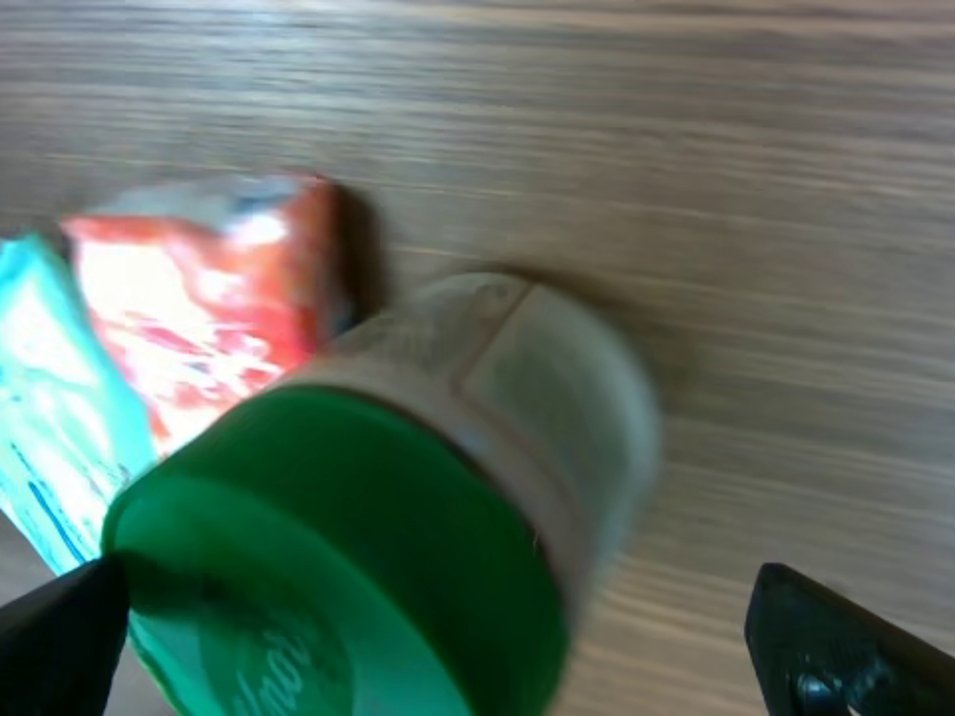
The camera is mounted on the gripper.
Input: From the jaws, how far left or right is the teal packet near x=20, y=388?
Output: About 0.107 metres left, I think.
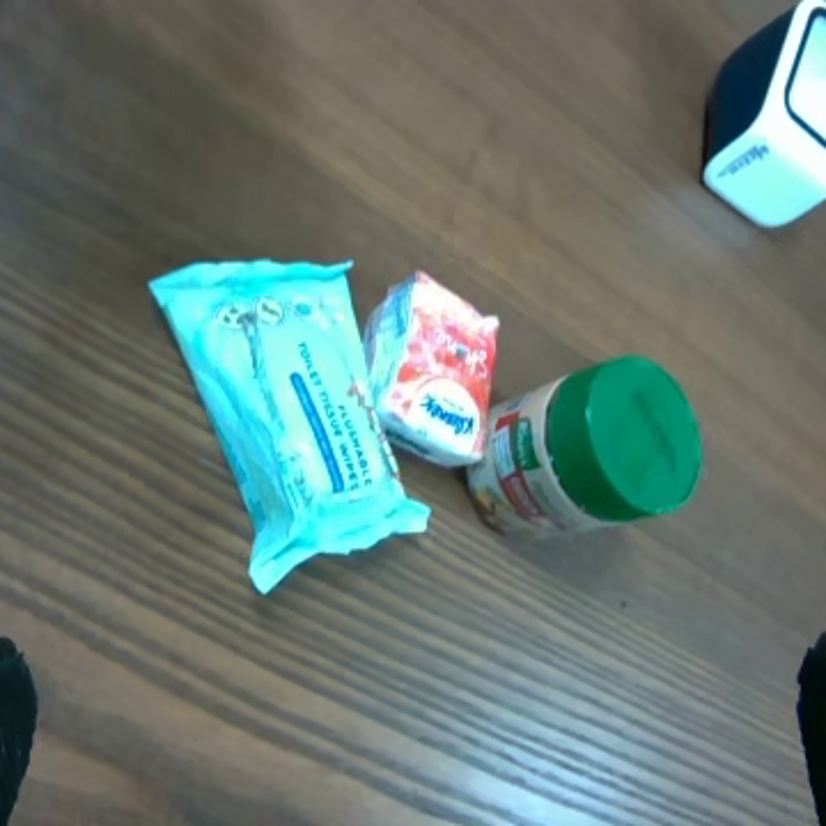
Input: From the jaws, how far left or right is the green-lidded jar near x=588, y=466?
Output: About 0.065 metres right, I think.
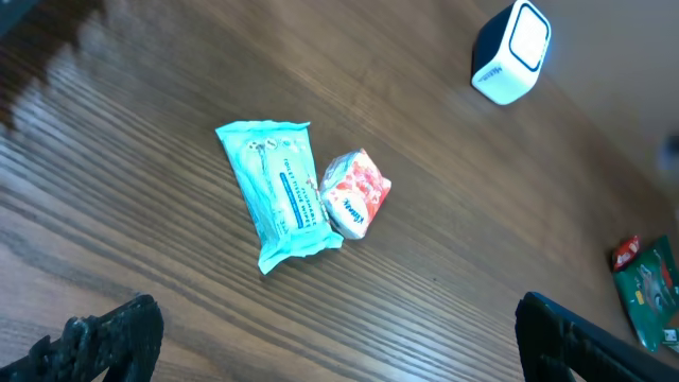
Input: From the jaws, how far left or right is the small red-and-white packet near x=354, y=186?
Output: About 0.013 metres right, I think.
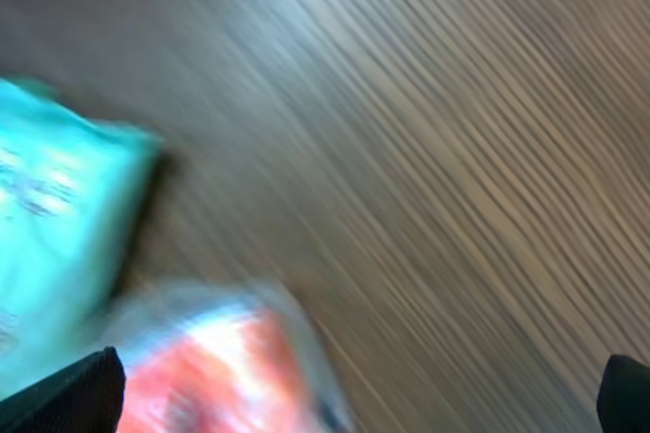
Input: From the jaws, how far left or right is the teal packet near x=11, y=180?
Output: About 0.089 metres left, I think.
